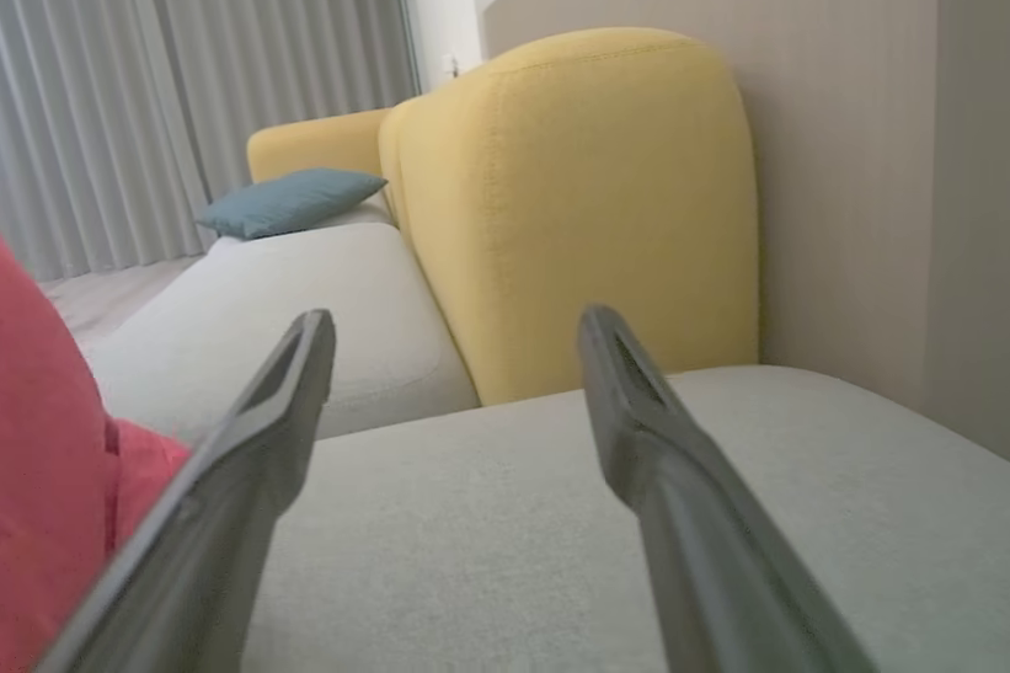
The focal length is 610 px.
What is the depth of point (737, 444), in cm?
40.0
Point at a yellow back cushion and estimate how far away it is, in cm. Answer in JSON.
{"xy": [571, 160], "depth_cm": 57.3}
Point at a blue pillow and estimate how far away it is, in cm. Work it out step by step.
Location: (286, 203)
Edge pixels: (209, 228), (376, 177)
Span in pixels = √((376 − 209)² + (228 − 177)²) = 175 px
Real span ≈ 52.4 cm
Distance = focal length × real span ÷ span in pixels = 610 × 52.4 ÷ 175 = 182.7 cm
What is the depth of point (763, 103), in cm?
61.7
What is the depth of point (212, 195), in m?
3.67
